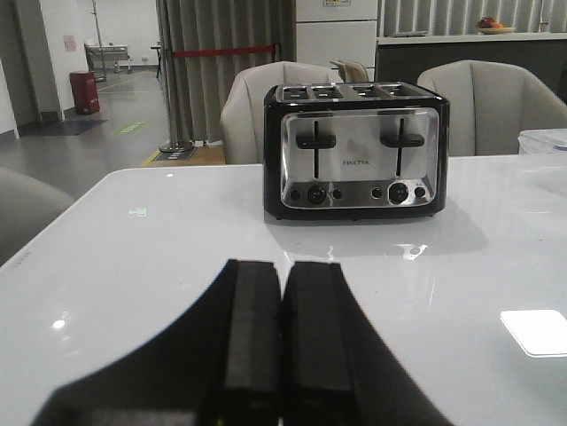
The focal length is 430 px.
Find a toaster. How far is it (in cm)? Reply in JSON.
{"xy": [356, 151], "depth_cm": 60.4}
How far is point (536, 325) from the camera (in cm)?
40.9
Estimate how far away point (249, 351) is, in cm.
8.1
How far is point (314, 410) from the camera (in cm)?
6.9
